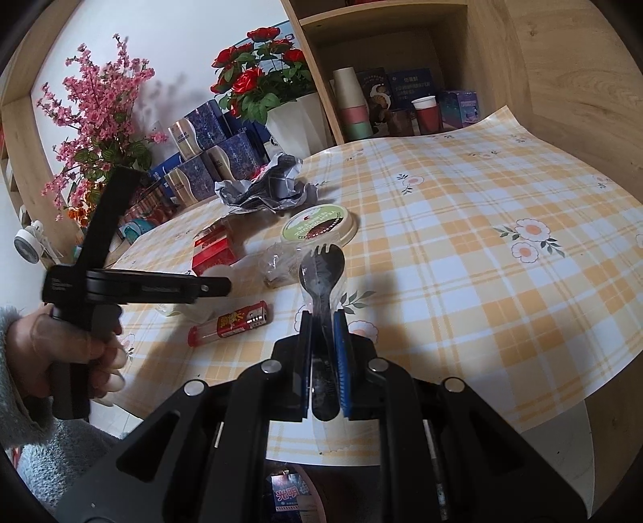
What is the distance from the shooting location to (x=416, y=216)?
24.8 centimetres

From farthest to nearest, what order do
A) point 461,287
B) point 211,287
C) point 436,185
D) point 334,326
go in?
point 436,185, point 211,287, point 461,287, point 334,326

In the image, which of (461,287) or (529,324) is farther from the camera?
(461,287)

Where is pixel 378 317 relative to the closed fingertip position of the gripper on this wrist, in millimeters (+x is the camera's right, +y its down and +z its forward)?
(38, 5, 37)

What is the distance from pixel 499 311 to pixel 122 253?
130.6cm

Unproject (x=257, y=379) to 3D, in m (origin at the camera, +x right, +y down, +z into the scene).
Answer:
(-0.020, 0.039, 0.070)

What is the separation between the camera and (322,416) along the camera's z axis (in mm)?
92

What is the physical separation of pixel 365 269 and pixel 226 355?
0.138 m

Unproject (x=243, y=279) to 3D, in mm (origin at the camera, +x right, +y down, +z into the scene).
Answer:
(-86, 23, 262)

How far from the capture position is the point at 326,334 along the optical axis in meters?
0.114

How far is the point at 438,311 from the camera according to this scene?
0.498 ft

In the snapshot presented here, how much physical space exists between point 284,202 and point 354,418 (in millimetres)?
311

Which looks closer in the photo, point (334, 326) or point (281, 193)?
point (334, 326)

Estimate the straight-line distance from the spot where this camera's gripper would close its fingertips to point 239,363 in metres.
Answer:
0.088

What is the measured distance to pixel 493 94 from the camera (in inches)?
15.79

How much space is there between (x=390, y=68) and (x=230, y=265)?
2.726 ft

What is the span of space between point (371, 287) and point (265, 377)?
13.3 cm

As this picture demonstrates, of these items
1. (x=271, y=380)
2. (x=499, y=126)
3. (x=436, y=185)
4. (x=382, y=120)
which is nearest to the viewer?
(x=271, y=380)

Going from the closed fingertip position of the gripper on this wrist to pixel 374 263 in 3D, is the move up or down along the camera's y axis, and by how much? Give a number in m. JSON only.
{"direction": "up", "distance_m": 0.032}

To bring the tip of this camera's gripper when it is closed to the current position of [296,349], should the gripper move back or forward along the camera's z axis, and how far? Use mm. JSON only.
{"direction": "back", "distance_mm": 39}

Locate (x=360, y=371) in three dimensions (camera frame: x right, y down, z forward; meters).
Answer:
(0.013, 0.040, 0.080)

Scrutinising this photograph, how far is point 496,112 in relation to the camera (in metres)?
0.417

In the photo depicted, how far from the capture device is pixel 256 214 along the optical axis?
406 mm

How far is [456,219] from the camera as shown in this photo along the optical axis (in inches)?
8.63

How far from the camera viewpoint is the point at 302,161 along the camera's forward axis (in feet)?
1.074

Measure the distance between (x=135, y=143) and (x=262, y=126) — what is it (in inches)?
25.76

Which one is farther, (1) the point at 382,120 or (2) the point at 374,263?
(1) the point at 382,120
